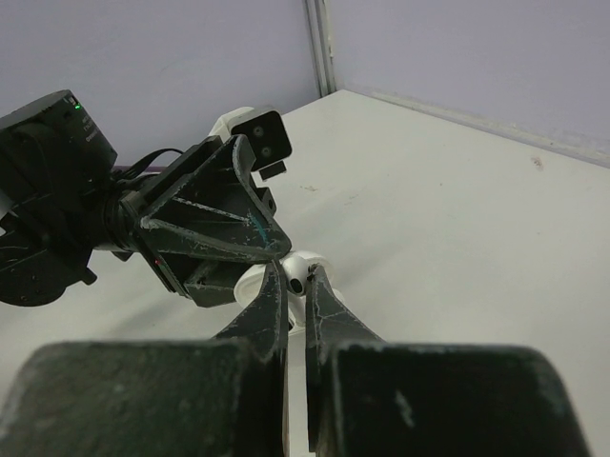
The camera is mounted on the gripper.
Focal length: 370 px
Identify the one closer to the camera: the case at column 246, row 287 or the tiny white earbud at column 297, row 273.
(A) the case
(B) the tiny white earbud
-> (B)
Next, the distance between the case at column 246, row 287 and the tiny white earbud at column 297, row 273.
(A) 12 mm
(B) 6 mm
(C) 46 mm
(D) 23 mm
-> (C)
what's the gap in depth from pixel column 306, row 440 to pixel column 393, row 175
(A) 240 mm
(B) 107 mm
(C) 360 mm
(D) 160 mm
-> (A)
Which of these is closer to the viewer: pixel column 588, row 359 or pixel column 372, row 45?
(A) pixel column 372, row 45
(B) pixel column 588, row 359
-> (B)
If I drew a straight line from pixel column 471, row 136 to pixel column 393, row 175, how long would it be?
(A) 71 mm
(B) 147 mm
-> (B)
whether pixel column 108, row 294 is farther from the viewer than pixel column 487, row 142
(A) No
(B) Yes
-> (A)
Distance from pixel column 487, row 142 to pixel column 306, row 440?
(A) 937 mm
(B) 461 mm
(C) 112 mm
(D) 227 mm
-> (B)
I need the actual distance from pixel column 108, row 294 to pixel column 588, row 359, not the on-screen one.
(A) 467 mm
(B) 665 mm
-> (A)
